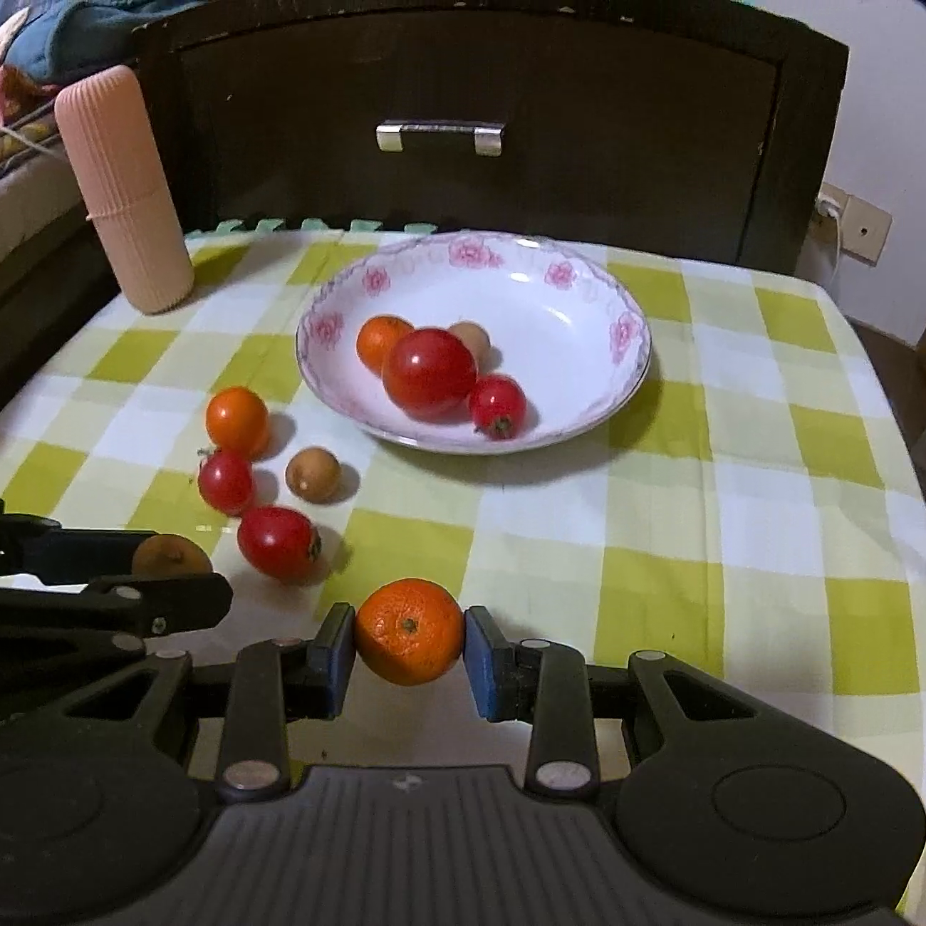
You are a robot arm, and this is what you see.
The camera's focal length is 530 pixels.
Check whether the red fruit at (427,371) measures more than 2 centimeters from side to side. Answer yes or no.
yes

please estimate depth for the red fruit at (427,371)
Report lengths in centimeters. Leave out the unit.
22.7

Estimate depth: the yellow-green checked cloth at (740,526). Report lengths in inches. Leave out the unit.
8.1

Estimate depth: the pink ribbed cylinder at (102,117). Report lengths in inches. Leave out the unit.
8.6

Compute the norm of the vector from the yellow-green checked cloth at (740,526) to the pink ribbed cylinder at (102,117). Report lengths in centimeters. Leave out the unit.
41.0

